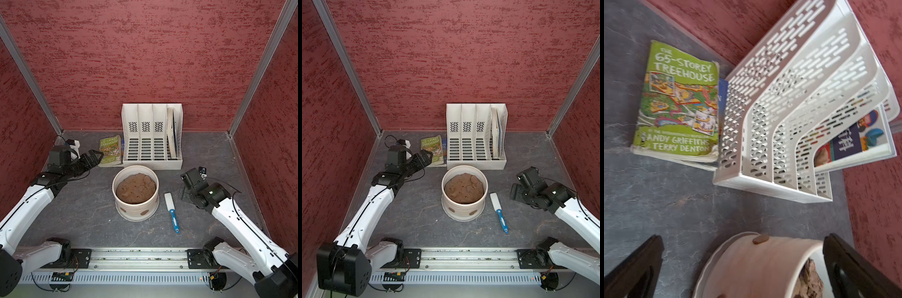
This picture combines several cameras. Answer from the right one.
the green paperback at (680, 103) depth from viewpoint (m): 0.294
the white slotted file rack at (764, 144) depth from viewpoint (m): 0.373
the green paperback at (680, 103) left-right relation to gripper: left
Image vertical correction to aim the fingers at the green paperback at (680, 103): up
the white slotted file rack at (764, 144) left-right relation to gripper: right
